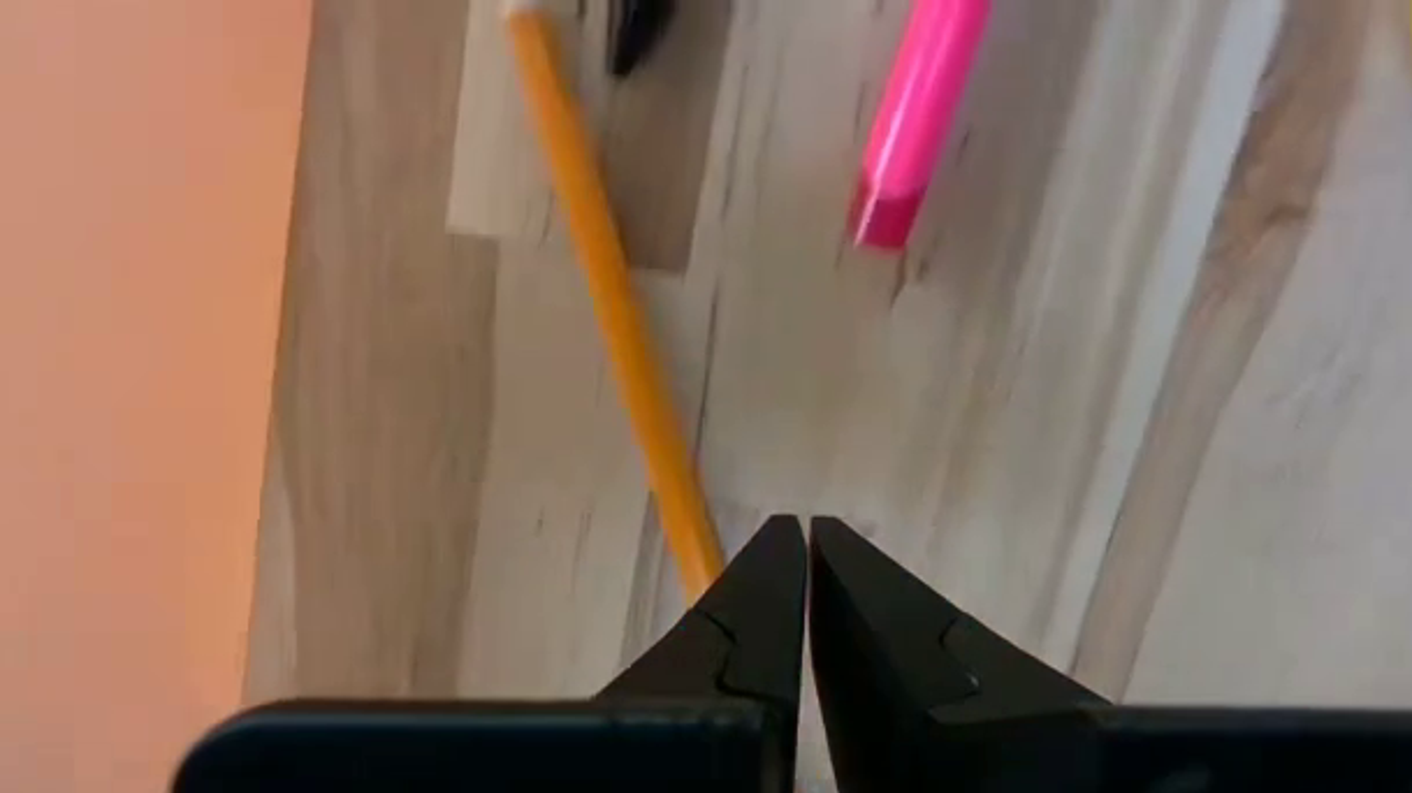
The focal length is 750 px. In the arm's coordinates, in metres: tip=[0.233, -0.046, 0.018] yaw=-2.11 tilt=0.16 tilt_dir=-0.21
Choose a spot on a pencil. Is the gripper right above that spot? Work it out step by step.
Pencil: at (552, 112)
Going straight down, the gripper lands at: (811, 487)
Offset right in the image ≈ -0.045 m
Offset up in the image ≈ 0.067 m
Image right, in the arm's axes = (cos(yaw), sin(yaw)) = (cos(-2.11), sin(-2.11)) = (-0.513, -0.858)
Image up, in the arm's axes = (-sin(yaw), cos(yaw)) = (0.858, -0.513)
Move = offset right · image right + offset up · image up = -0.045 · (-0.513, -0.858) + 0.067 · (0.858, -0.513) = (0.081, 0.004) m
Target = tip + move = (0.233, -0.046) + (0.081, 0.004) = (0.314, -0.042) m
Distance to move = √(0.081² + 0.004²) = 0.081 m
Lined up (within 0.02 m)? 0.081 ≥ 0.02, so no
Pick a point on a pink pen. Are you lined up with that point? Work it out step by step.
Pink pen: at (893, 200)
Going straight down, the gripper lands at: (811, 487)
Offset right in the image ≈ 0.013 m
Offset up in the image ≈ 0.052 m
Image right, in the arm's axes = (cos(yaw), sin(yaw)) = (cos(-2.11), sin(-2.11)) = (-0.513, -0.858)
Image up, in the arm's axes = (-sin(yaw), cos(yaw)) = (0.858, -0.513)
Move = offset right · image right + offset up · image up = 0.013 · (-0.513, -0.858) + 0.052 · (0.858, -0.513) = (0.038, -0.038) m
Target = tip + move = (0.233, -0.046) + (0.038, -0.038) = (0.271, -0.084) m
Distance to move = √(0.038² + (-0.038)²) = 0.054 m
Lined up (within 0.02 m)? 0.054 ≥ 0.02, so no
